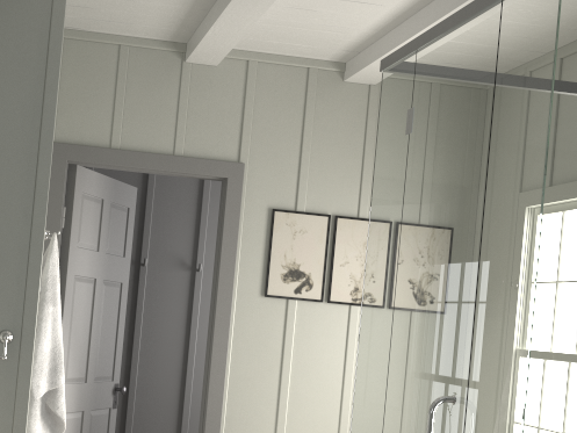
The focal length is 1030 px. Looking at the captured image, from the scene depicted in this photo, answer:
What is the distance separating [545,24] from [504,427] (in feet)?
3.31

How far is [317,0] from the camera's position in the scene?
461cm

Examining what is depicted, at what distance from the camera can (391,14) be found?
187 inches

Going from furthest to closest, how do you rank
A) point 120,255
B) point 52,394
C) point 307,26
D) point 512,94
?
point 120,255 → point 307,26 → point 52,394 → point 512,94

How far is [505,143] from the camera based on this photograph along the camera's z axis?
113 inches

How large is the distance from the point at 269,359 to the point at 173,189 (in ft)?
5.53

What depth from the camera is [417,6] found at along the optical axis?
463 cm

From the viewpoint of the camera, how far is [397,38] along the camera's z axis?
16.1 ft

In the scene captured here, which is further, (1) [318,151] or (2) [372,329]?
(1) [318,151]

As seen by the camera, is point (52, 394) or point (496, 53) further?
point (52, 394)

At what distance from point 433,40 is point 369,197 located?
2.21 metres

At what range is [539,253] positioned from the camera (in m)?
2.62

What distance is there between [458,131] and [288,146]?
7.83 feet

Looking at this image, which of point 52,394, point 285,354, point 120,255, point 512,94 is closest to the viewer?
point 512,94

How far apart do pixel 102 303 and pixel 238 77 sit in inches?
56.3

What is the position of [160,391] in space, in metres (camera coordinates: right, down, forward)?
(-0.81, 1.12, 6.51)

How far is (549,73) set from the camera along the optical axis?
2690 millimetres

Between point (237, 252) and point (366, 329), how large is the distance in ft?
5.82

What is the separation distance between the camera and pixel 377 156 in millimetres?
3792

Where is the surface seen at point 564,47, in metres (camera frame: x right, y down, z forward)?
(0.66, -0.41, 2.68)

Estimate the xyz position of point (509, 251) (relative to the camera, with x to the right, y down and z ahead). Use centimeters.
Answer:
(56, 9, 276)

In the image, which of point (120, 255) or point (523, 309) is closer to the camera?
point (523, 309)

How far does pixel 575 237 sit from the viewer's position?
8.70 feet
